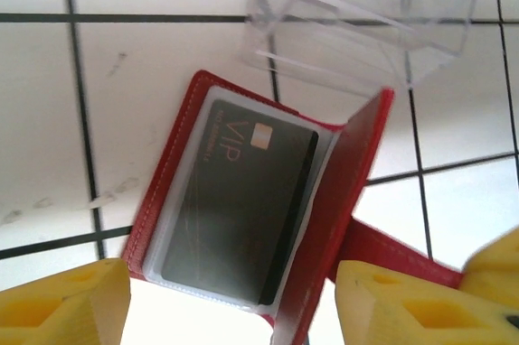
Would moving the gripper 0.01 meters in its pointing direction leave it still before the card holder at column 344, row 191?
yep

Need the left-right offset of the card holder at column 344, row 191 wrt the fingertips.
right 34 millimeters

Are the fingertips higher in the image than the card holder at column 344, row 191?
nope

